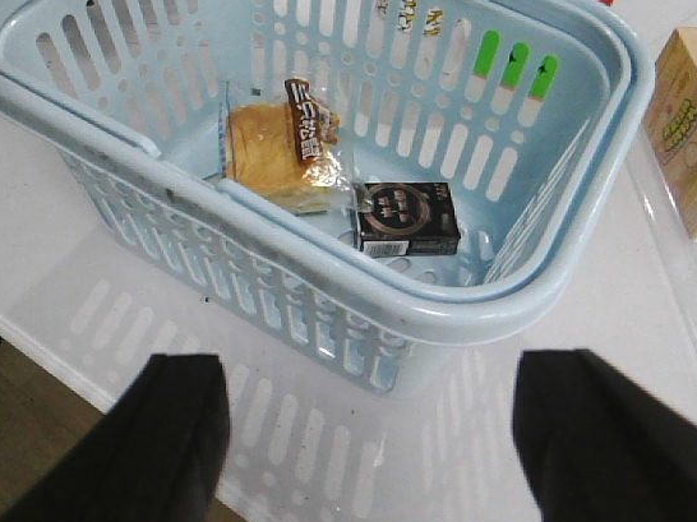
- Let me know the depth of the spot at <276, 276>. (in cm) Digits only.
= 32.3
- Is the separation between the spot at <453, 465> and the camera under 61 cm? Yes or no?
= yes
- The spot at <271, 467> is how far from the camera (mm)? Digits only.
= 381
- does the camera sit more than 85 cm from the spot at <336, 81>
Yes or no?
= no
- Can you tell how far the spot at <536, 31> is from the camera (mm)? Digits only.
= 352
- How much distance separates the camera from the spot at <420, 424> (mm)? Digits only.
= 400
